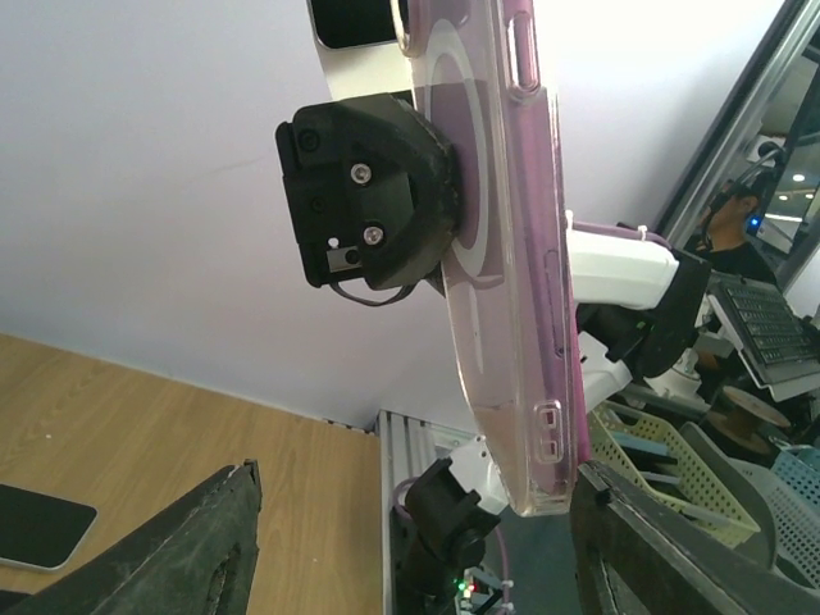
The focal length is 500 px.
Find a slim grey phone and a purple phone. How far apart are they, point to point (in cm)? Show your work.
Slim grey phone: at (44, 528), depth ≈ 45.3 cm
Purple phone: at (470, 50), depth ≈ 9.0 cm
Offset in the image plane ≈ 42.0 cm
Depth offset = 45.3 - 9.0 = 36.3 cm
Total distance = sqrt(offset in the image plane^2 + depth offset^2) = sqrt(42.0^2 + 36.3^2) = 55.5 cm
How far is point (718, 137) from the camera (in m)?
0.676
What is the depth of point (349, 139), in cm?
16.7
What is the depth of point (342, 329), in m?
0.766
